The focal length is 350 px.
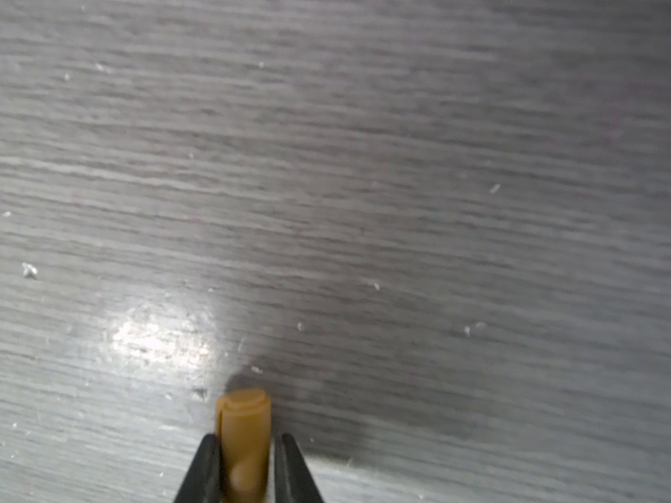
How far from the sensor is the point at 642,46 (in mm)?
82

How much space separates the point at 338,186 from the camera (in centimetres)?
8.3

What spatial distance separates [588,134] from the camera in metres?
0.09

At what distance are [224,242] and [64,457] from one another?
8.9 centimetres

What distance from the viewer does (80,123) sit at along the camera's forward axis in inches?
2.88

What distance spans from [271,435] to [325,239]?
56mm

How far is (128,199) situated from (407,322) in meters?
0.08

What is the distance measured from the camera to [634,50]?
0.270 ft

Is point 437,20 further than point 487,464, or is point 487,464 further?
point 487,464

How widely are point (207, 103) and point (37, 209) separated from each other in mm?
54

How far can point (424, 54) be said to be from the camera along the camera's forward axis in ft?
0.26

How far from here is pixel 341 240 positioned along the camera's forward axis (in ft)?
0.28

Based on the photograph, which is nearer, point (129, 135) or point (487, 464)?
point (129, 135)

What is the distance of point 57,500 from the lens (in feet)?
0.33

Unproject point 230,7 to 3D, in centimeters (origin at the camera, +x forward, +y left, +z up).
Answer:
(7.2, 2.3, 4.9)

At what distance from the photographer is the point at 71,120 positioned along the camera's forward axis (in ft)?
0.24

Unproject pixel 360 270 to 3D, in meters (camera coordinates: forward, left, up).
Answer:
(0.088, -0.005, -0.004)

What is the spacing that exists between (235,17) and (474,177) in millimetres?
61

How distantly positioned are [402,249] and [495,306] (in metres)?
0.03

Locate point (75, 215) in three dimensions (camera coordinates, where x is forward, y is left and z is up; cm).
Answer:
(7.8, 6.8, 0.9)

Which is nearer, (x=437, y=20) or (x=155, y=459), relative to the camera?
(x=437, y=20)
